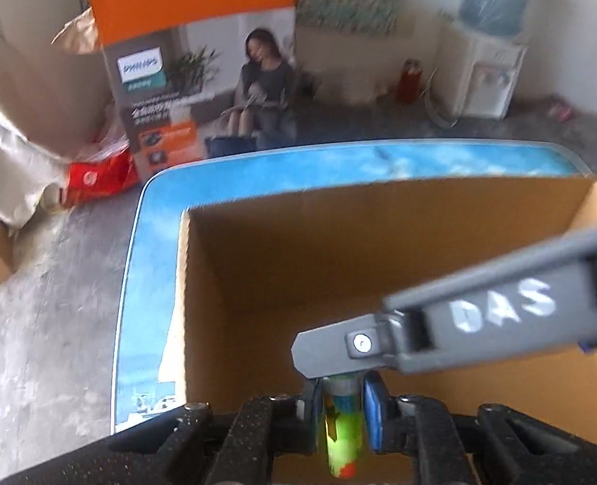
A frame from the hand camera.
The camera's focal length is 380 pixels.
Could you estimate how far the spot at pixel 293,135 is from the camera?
1.028 m.
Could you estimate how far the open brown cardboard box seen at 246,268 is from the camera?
0.271 m.
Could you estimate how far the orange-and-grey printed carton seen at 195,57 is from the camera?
0.805 m.
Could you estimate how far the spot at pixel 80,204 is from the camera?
1.143 m.
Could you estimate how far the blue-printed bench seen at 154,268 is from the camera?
0.346 m.
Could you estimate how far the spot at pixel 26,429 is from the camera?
0.665 m.
